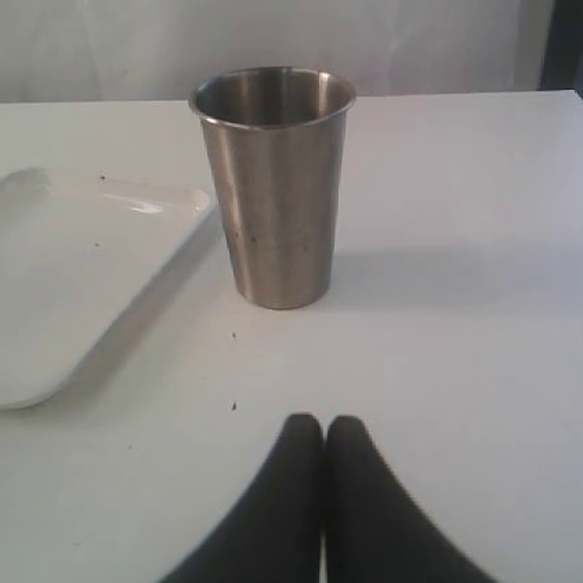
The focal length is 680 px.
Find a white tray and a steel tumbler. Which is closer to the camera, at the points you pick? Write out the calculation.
White tray: pixel (14, 289), depth ≈ 43.5 cm
Steel tumbler: pixel (275, 185), depth ≈ 35.0 cm
Compare the depths: 35.0 < 43.5
Answer: steel tumbler
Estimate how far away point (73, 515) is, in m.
0.296
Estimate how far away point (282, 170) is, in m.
0.344
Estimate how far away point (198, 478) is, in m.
0.311
